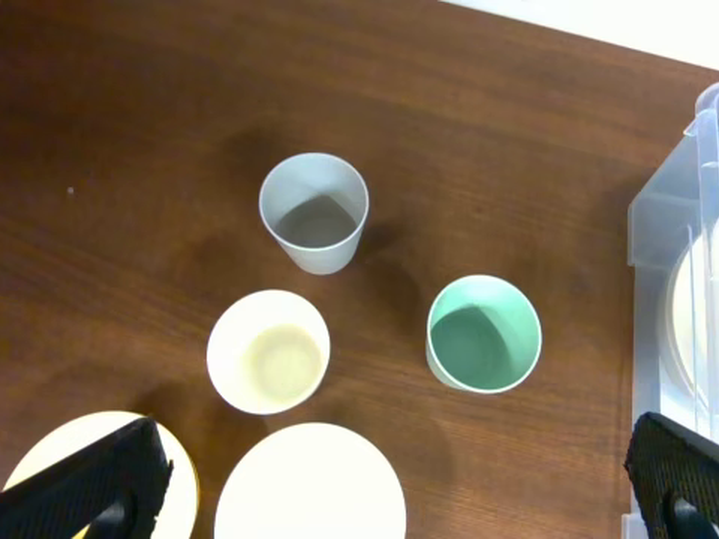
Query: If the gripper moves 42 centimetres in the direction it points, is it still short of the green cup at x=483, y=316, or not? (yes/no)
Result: no
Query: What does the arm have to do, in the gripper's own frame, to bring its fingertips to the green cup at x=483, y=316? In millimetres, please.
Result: 64 right, 130 down, 261 forward
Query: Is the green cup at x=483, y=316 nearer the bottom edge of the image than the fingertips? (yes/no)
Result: no
